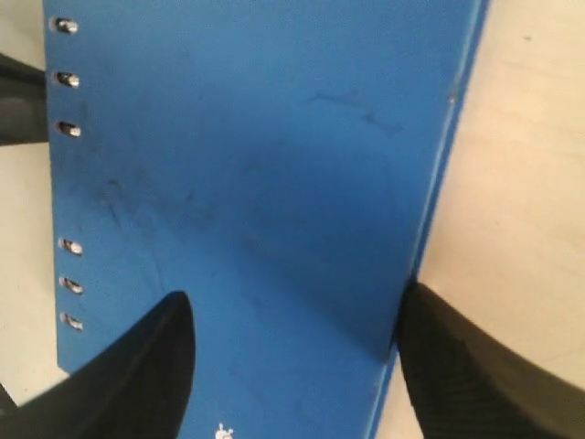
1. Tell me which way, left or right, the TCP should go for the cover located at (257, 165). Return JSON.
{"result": "left"}
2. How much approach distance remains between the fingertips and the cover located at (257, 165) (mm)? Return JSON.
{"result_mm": 18}
